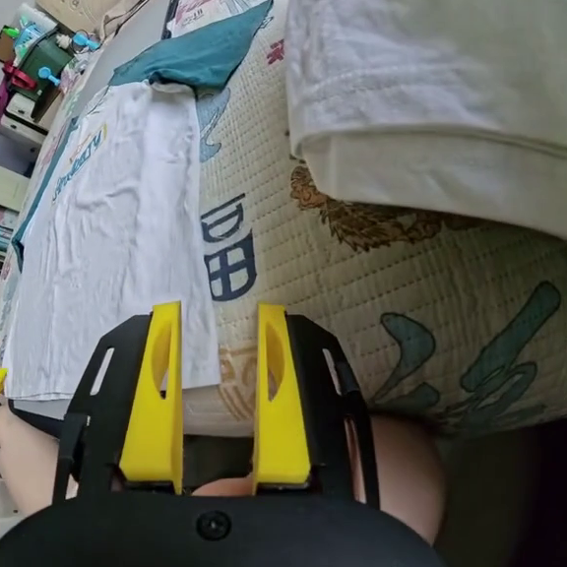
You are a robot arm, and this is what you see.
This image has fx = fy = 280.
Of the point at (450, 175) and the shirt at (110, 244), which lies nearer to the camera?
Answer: the point at (450, 175)
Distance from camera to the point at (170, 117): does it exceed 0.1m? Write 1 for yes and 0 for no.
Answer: 1
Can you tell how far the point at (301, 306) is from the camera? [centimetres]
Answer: 20.3cm
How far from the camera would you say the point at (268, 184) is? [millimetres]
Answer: 243mm
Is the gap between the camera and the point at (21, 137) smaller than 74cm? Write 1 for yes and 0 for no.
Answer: 0
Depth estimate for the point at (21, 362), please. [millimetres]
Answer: 392mm
